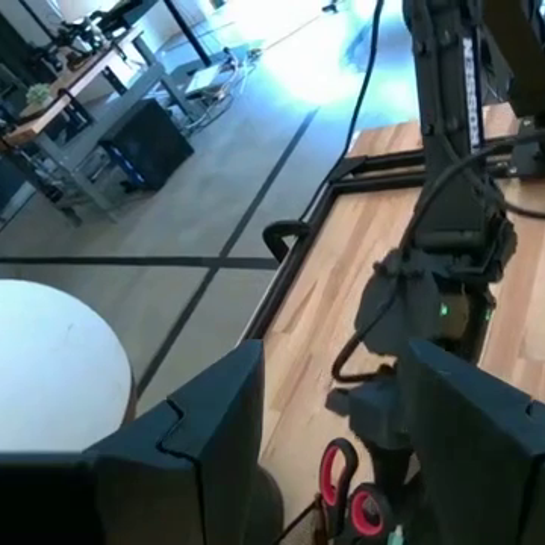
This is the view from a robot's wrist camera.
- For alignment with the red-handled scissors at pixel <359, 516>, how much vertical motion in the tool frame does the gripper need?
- down 24.8 centimeters
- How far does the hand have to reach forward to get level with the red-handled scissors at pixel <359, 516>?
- ~19.6 centimeters
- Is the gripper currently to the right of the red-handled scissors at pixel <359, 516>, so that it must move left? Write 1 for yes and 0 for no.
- 0
